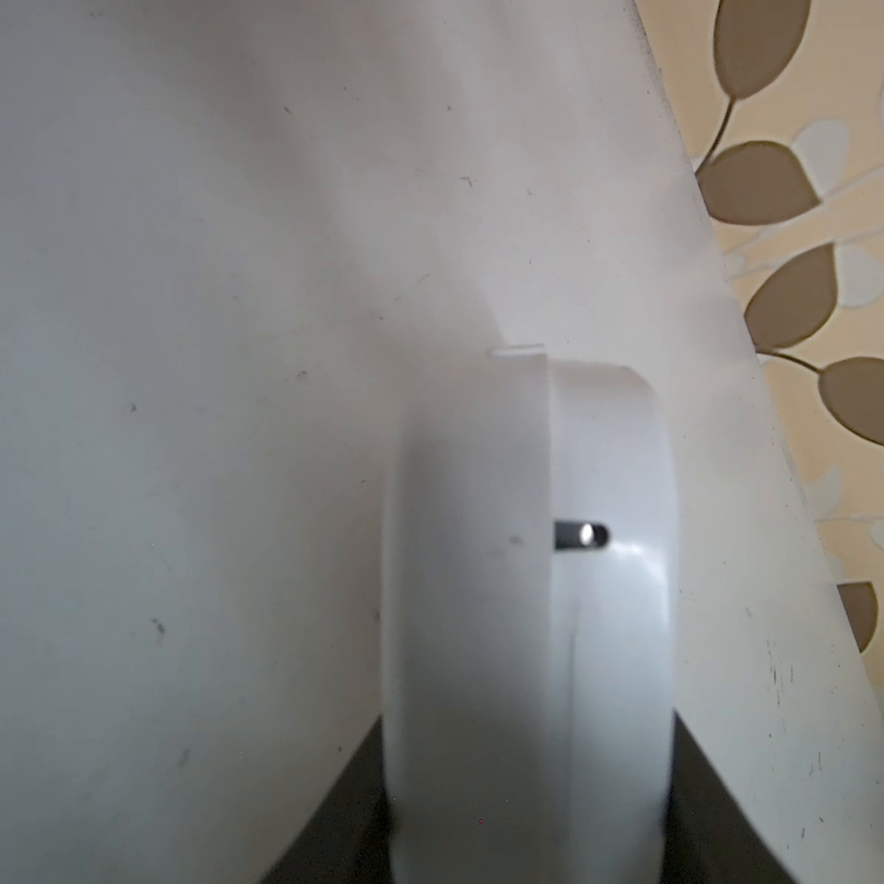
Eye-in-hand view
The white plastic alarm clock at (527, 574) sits 4.8 centimeters from the gripper's fingertips.
